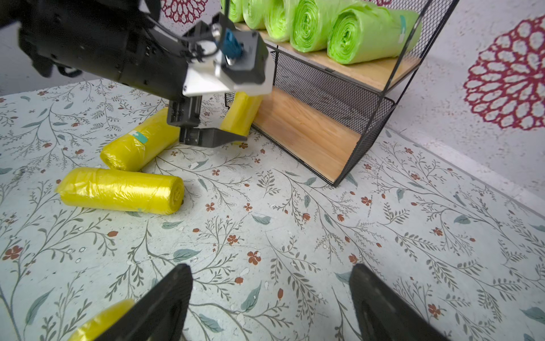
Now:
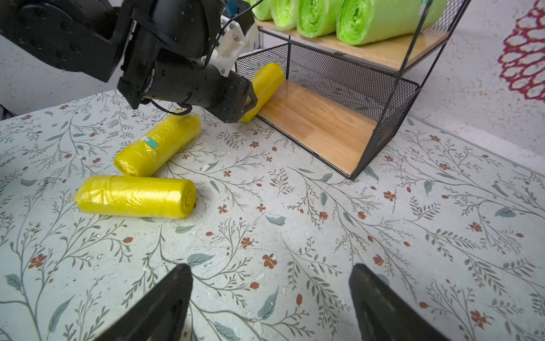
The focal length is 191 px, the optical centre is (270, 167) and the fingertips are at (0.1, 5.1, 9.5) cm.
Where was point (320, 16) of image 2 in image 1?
[313, 33]
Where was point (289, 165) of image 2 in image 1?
[276, 168]
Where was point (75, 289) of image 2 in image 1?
[54, 281]
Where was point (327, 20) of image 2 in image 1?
[320, 38]
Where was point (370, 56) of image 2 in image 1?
[357, 76]
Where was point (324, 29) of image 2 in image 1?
[316, 46]
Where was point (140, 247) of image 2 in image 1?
[126, 241]
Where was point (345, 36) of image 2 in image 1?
[334, 54]
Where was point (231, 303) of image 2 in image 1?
[216, 297]
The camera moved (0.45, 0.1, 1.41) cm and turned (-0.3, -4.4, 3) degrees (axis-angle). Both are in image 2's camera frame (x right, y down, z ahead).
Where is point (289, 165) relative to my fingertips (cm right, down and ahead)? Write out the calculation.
In image 1: (276, 168)
Lens distortion: small
With the camera's turn undone = (276, 168) rotated by (0.3, 4.4, -3) degrees = (291, 166)
Shift in x = 291 − 289 = 2 px, too small to triangulate
Depth by eye ≈ 32.8 cm
Right of the camera = (x − centre x) × depth / focal length = (289 − 270) × 32.8 / 191 = 3.3 cm
Down from the camera = (y − centre y) × depth / focal length = (165 − 167) × 32.8 / 191 = -0.3 cm
From the fingertips = (right, down, depth) − fingertips = (3.3, -0.3, 32.8) − (0.1, 5.1, 9.5) = (3.2, -5.4, 23.3) cm
Between the fingers? no
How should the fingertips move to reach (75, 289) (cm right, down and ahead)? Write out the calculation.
In image 1: (54, 281)
Lens distortion: small
With the camera's turn undone = (54, 281) rotated by (0.3, 4.4, -3) degrees = (91, 281)
Shift in x = 91 − 75 = 16 px
Pixels from centre = 91 − 270 = -179 px
Depth = (focal length × move right − pixels from centre × move ahead) / shift = (191 × 0.45 − (-179) × 1.41) / 16 = (85.95 − (-252.39)) / 16 = 338.34 / 16 = 21.1 cm
Right of the camera ≈ -21.7 cm
Down from the camera ≈ 12.6 cm
From the fingertips = (right, down, depth) − fingertips = (-21.7, 12.6, 21.1) − (0.1, 5.1, 9.5) = (-21.8, 7.5, 11.6) cm
Between the fingers? no
